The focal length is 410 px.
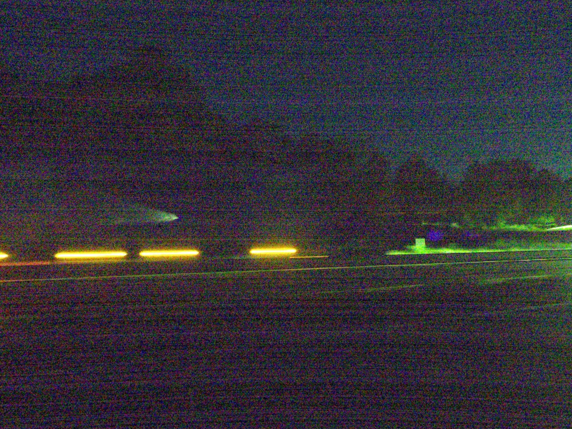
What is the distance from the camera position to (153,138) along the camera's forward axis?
29684 millimetres

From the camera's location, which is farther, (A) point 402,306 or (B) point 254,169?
(B) point 254,169

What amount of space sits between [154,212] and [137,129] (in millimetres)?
15909

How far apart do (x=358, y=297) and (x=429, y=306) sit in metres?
1.33

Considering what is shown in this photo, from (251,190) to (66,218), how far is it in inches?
219

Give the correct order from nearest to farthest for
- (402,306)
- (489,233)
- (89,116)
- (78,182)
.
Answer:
1. (402,306)
2. (78,182)
3. (89,116)
4. (489,233)

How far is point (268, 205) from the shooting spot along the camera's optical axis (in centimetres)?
1484

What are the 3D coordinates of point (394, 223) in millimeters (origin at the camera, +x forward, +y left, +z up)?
(51348, -13824, -1131)

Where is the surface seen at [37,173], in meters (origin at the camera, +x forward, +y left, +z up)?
(12.07, 6.75, 1.07)

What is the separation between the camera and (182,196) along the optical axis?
44.8 ft

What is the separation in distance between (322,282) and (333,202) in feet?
31.4

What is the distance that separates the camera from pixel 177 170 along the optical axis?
44.5ft

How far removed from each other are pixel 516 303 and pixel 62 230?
38.7 ft

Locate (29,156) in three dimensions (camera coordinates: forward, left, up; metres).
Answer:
(12.04, 6.92, 1.51)

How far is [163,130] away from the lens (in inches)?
1013

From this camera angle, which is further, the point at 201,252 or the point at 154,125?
the point at 154,125

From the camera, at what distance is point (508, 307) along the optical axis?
284 inches

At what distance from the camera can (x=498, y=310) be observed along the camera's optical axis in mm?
6996

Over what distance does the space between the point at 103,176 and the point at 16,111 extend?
69.1 feet

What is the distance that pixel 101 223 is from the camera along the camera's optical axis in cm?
1269

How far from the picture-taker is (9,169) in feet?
38.9

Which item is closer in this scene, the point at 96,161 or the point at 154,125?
the point at 96,161

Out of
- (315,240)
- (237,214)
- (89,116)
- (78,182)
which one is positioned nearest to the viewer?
(78,182)
